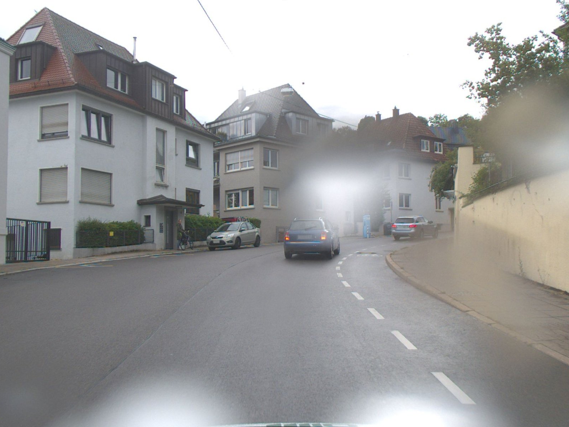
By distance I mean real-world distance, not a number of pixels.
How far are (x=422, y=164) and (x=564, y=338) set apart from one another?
5503cm

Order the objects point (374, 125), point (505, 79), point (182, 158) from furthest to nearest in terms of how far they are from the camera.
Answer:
1. point (374, 125)
2. point (182, 158)
3. point (505, 79)

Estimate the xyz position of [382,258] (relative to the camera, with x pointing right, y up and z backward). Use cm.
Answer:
(350, -152, -2059)

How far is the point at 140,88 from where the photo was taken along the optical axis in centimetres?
3303

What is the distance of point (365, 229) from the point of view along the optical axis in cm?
4733

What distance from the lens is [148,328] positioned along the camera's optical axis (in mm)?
7728

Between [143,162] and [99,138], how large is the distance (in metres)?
3.39

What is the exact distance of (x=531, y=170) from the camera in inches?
519

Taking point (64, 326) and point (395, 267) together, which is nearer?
point (64, 326)

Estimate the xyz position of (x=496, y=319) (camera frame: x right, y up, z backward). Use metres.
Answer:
(3.15, -1.49, -8.54)

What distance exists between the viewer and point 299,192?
48456 mm

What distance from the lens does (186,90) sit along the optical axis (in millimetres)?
38326

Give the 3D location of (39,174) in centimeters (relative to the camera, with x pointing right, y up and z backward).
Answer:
(-1222, 185, -2859)

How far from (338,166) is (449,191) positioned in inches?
1022

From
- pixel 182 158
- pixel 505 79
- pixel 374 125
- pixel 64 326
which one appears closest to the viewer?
pixel 64 326

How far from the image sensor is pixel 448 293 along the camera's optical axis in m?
10.9

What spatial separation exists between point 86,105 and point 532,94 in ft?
70.7

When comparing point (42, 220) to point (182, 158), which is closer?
point (42, 220)

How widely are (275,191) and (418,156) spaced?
19908 millimetres

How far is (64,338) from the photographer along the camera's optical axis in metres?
7.15

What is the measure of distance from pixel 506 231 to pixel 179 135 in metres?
25.8

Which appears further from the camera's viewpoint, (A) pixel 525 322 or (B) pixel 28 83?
(B) pixel 28 83

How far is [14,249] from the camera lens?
962 inches
